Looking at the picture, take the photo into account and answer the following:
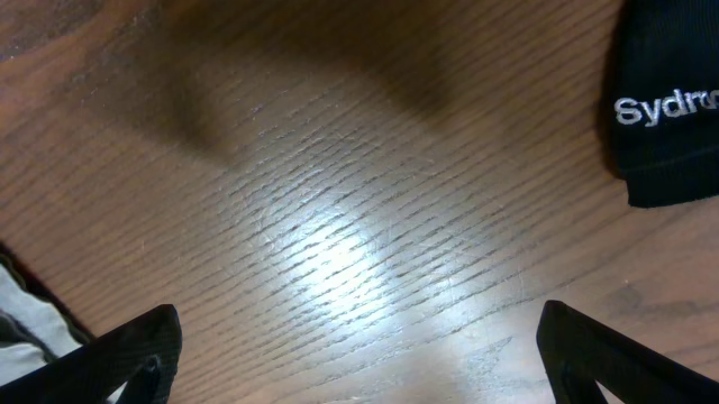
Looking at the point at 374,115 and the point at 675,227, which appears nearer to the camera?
the point at 374,115

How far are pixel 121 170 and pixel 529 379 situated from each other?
0.672 feet

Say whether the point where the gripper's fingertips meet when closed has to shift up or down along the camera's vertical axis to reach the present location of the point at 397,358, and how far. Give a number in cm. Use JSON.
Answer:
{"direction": "down", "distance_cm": 4.0}

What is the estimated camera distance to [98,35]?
0.115 meters

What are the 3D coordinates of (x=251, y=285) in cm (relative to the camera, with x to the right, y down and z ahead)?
(-4.4, 3.6, 15.3)

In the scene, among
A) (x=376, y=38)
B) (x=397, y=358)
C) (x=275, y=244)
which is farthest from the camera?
(x=397, y=358)

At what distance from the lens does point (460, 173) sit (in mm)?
137

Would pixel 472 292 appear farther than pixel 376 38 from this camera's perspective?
Yes

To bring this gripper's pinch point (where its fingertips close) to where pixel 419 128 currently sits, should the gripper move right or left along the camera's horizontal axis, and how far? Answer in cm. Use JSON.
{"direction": "right", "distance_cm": 2.3}

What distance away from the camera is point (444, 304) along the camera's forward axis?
160mm

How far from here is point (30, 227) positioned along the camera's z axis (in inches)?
5.48

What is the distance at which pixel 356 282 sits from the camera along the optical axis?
15.4 cm

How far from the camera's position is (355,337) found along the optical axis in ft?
0.544

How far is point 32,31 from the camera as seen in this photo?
11.4cm

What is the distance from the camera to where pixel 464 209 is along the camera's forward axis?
14.3 centimetres

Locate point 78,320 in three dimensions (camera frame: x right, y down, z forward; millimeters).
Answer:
(-121, 52, 157)

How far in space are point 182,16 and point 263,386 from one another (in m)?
0.161

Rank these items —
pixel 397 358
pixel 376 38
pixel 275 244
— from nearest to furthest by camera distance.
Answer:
pixel 376 38
pixel 275 244
pixel 397 358

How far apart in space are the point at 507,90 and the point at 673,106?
57 mm

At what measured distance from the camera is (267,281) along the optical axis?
0.152 m

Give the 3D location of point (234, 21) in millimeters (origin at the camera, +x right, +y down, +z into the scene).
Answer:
(-39, -57, 115)

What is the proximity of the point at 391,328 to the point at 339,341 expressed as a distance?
2.4 centimetres

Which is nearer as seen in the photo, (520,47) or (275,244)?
(520,47)

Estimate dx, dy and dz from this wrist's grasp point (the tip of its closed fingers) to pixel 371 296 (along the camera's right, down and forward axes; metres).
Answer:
(0.007, 0.007, 0.062)

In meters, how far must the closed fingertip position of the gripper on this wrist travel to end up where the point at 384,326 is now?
0.073

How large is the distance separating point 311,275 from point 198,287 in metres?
0.048

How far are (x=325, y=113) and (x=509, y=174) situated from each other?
0.238 ft
